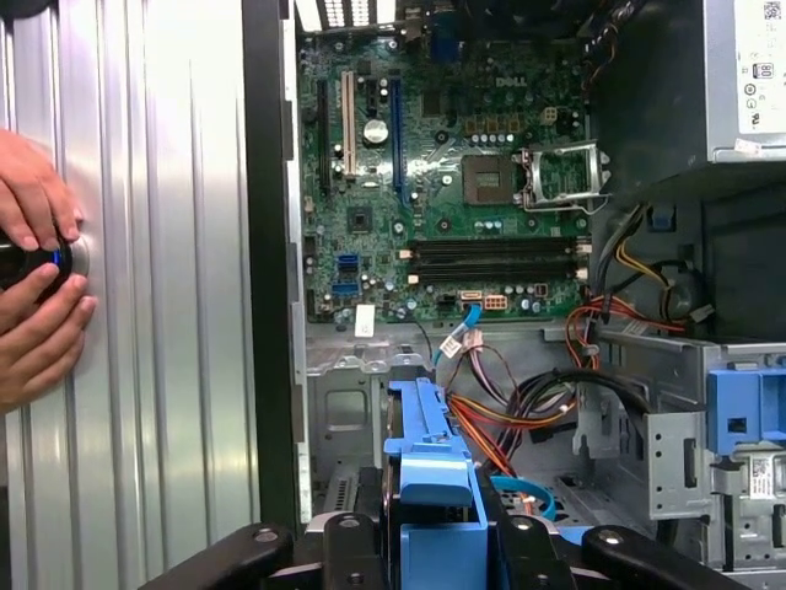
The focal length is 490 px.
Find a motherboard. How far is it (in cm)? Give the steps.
Position in the image: (421, 132)
Endpoints: (441, 40), (447, 318)
Size in the image = √((447 − 441)² + (318 − 40)²) = 278 px
True size ≈ 23.2 cm
Distance from the camera = focal length × true size ÷ size in the image = 490 × 23.2 ÷ 278 = 40.9 cm
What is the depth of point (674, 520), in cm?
29.0
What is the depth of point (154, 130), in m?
0.421
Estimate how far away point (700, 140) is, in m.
0.281
